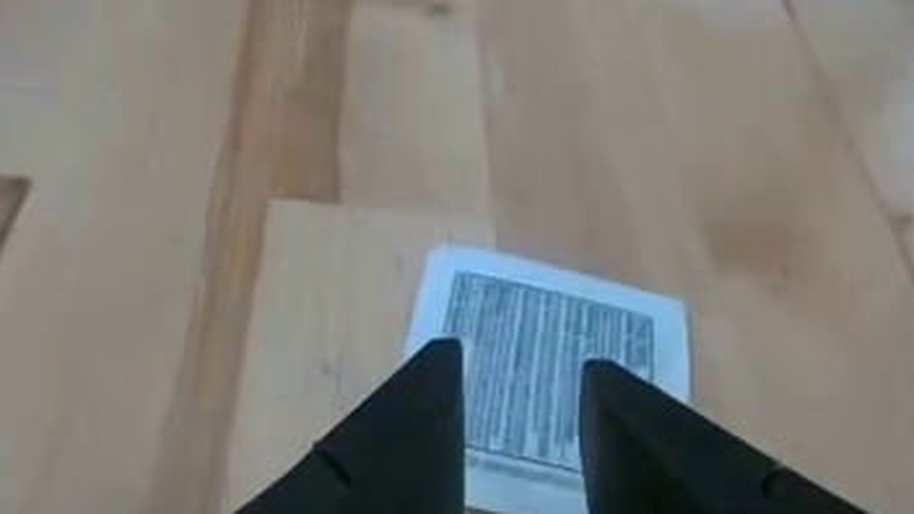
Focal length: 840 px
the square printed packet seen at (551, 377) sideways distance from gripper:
9mm right
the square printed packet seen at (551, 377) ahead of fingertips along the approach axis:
31mm
